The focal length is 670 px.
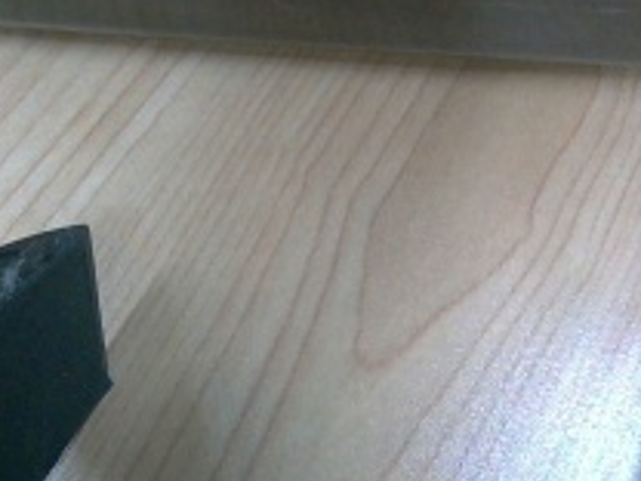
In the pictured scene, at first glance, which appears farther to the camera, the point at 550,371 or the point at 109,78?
the point at 109,78

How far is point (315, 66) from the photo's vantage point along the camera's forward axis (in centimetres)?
12.0

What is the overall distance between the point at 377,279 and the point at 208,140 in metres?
0.04

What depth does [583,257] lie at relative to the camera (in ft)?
0.34

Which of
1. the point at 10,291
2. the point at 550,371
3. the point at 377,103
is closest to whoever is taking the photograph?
the point at 10,291

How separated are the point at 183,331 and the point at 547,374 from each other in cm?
5.3

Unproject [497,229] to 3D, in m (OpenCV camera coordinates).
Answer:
(0.028, -0.002, 0.105)

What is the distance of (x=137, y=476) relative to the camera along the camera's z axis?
92mm

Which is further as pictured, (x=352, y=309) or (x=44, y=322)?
(x=352, y=309)

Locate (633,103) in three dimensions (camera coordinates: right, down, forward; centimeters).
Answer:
(5.5, -2.4, 11.4)

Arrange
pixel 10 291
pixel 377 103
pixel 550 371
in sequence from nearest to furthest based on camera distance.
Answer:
pixel 10 291, pixel 550 371, pixel 377 103

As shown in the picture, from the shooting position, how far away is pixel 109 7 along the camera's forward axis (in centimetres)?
11.3

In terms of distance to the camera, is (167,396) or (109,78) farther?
(109,78)

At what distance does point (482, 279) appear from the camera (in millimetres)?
101

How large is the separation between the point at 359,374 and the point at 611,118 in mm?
62

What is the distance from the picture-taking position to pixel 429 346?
9.7 cm

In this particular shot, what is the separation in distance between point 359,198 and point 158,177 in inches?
1.30

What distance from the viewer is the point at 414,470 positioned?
3.56 inches

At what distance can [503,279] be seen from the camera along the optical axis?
0.10m

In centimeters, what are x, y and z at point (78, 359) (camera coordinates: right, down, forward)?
(-2.8, 1.4, 8.1)

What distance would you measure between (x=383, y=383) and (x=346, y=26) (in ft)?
0.19

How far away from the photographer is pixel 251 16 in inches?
4.38

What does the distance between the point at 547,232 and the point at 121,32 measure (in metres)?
0.08
